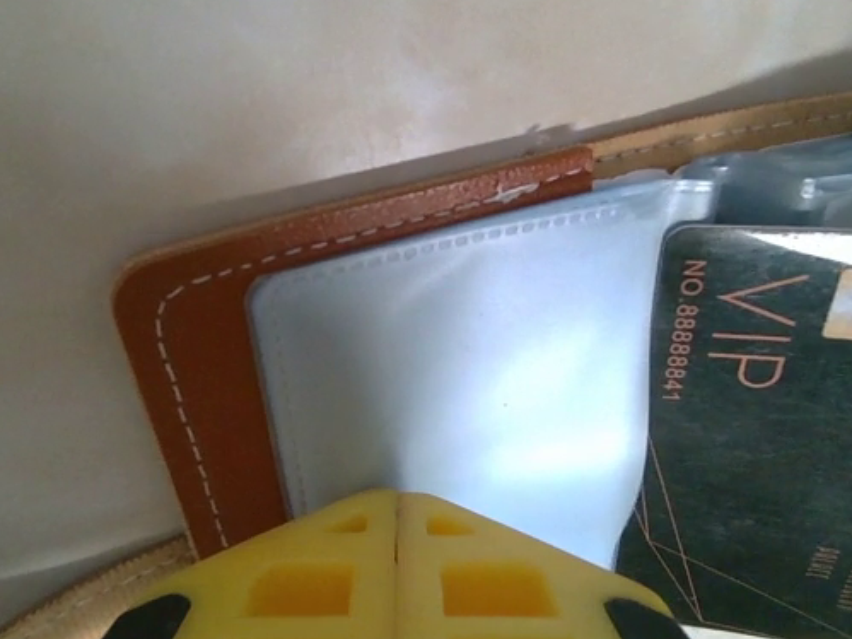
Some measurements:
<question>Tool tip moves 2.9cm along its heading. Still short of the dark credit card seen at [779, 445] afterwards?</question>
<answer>no</answer>
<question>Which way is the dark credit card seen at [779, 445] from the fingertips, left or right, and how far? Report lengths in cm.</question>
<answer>5.9cm right</answer>
